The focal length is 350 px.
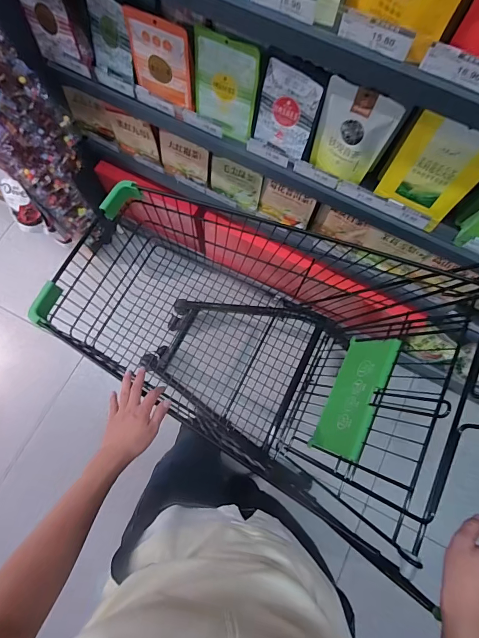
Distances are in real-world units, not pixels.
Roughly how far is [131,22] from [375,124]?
488mm

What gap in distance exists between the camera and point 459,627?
0.378 m

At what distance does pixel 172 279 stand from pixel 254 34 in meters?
0.576

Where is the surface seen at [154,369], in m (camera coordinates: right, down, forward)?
(-0.223, 0.134, 0.933)

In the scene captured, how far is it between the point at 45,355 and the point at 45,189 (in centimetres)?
62.6

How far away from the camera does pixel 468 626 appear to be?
1.239 ft

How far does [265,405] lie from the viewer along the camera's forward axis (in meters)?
0.954

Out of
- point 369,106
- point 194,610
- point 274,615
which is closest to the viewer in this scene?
point 194,610

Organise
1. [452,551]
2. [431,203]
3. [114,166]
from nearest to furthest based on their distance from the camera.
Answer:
1. [452,551]
2. [431,203]
3. [114,166]

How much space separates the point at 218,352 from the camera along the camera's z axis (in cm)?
96.5

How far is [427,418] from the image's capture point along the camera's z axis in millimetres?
561

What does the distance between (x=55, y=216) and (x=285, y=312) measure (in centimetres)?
76.9

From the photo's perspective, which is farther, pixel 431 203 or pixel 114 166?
pixel 114 166

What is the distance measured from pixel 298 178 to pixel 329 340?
17.88 inches

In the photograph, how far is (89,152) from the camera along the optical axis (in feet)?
3.632

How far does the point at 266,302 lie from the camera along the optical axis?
100.9 centimetres

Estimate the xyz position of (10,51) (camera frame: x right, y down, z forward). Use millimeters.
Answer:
(-484, -566, 745)

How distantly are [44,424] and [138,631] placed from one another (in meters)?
1.239

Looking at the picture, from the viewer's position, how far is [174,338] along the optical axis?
959mm

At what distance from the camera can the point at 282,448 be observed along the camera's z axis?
887 mm

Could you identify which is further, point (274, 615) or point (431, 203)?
point (431, 203)

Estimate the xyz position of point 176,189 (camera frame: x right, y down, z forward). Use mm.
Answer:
(-189, -391, 1067)

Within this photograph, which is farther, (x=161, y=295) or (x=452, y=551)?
(x=161, y=295)
